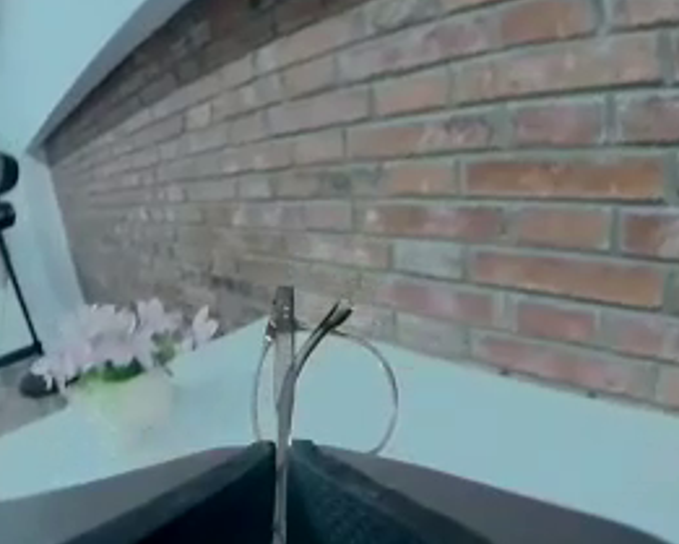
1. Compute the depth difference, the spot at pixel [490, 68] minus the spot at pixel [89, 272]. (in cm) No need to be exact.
-154
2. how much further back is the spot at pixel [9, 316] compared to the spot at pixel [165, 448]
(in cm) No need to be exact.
163
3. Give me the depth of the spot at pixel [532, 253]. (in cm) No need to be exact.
46
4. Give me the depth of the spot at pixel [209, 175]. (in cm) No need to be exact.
86
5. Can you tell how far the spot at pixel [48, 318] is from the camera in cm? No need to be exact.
224
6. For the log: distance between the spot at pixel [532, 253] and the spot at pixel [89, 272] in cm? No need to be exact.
223
